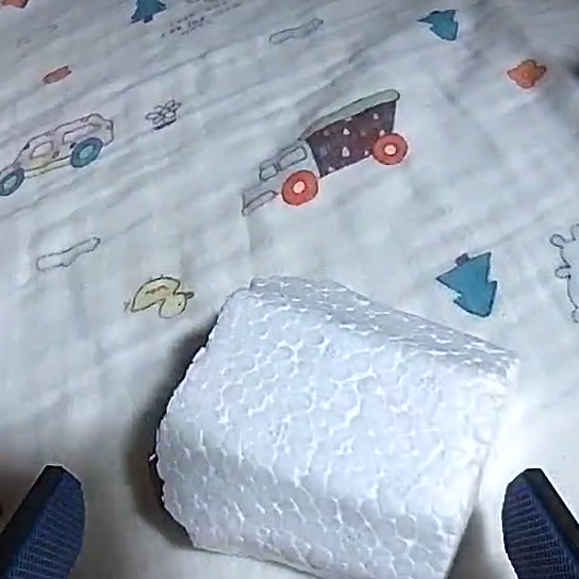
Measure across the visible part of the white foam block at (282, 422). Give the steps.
Actual size ≈ 6.2 cm
Edges: (177, 386), (477, 489)
Apparent size = √((477 − 177)² + (489 − 386)²) = 317 px
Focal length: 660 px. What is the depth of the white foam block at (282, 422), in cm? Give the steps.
Distance from the camera = focal length × actual size / apparent size = 660 × 6.2 / 317 = 12.9 cm
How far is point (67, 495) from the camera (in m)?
0.11
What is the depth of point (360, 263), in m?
0.17
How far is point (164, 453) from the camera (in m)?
0.13
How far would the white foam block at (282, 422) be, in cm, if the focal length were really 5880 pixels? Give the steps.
Distance from the camera = focal length × actual size / apparent size = 5880 × 6.2 / 317 = 115.0 cm
